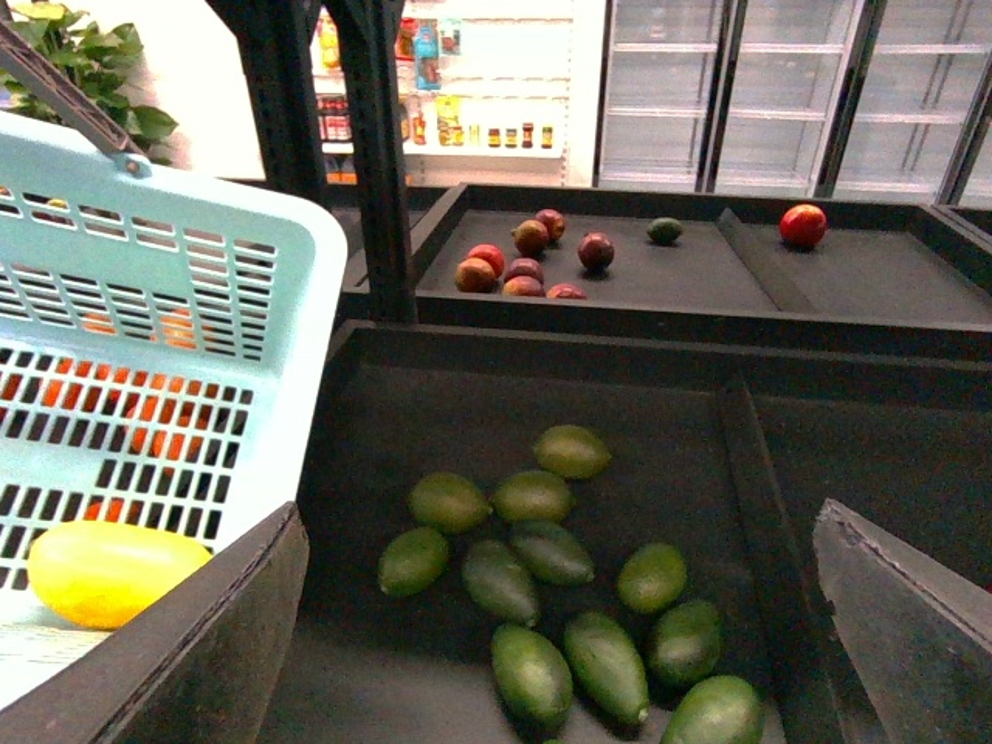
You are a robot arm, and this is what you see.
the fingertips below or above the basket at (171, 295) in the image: below
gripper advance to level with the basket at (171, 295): 31.8 cm
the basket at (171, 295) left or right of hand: left
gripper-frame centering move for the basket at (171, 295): 23.3 cm left, 9.2 cm down
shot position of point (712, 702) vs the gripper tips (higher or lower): lower
